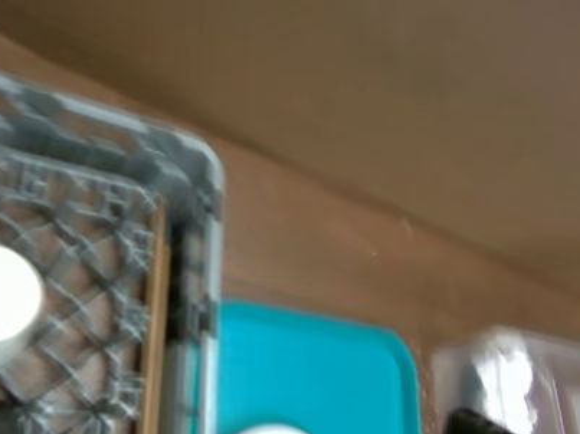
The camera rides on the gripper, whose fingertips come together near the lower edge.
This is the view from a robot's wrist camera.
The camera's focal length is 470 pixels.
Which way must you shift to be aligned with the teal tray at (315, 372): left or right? right
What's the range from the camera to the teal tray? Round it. 51 centimeters
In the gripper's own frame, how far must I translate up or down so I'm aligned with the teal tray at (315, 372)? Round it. down by 26 centimeters
